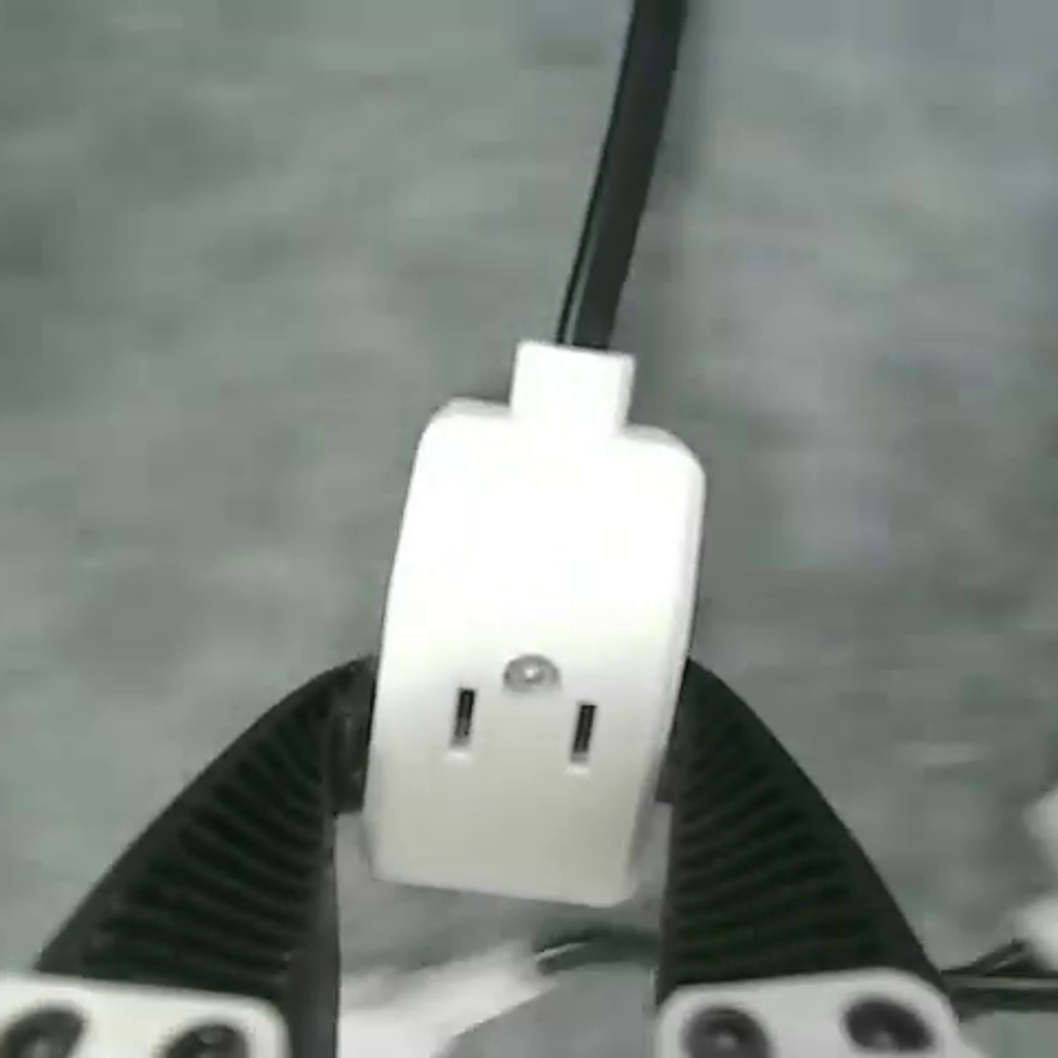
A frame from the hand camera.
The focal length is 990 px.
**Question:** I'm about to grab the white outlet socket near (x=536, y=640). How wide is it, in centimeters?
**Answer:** 3.2

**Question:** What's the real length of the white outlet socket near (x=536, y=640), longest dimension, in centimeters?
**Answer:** 5.8

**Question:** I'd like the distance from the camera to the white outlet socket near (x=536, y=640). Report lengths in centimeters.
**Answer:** 10.4

